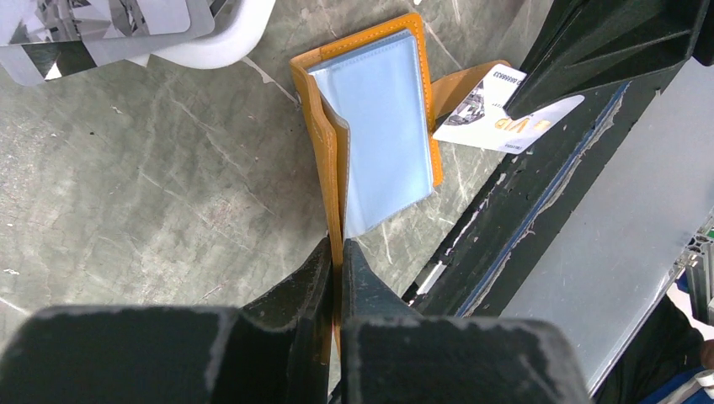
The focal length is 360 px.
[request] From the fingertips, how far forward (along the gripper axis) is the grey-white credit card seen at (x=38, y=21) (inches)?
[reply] 0.4
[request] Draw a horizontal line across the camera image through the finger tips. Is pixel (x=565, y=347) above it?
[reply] no
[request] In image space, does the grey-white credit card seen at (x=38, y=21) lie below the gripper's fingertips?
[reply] no
